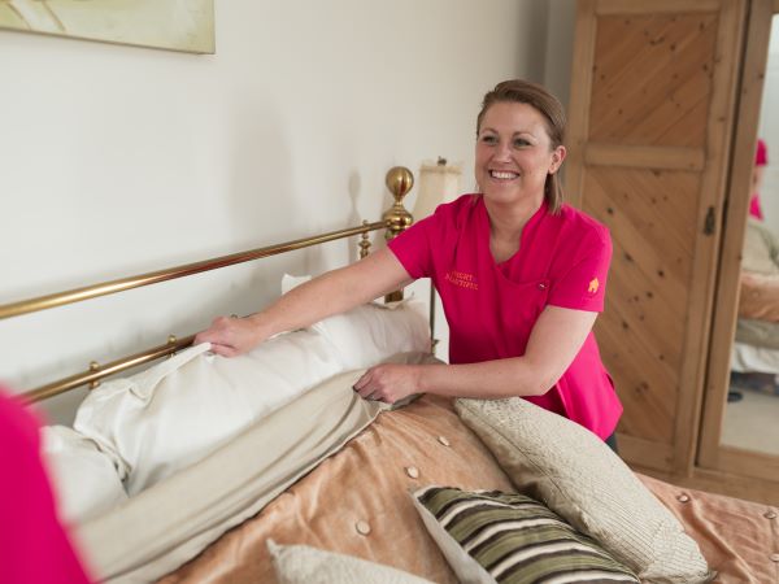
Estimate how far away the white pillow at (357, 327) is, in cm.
169.6
